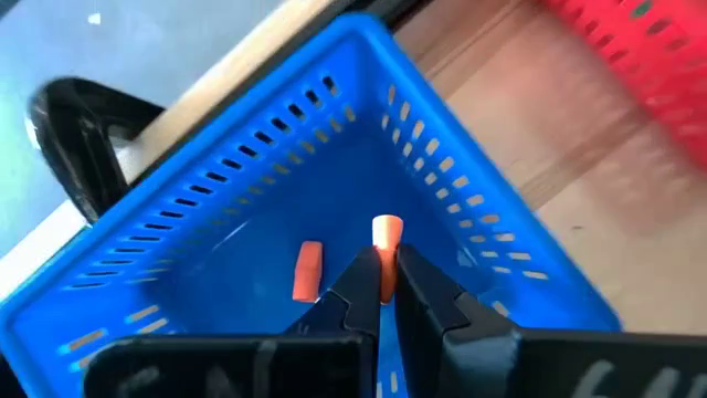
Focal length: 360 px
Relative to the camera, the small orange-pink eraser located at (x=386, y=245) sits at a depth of 10.0 cm.
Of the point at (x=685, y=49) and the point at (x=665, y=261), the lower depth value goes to the point at (x=685, y=49).
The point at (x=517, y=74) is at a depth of 14.3 cm.
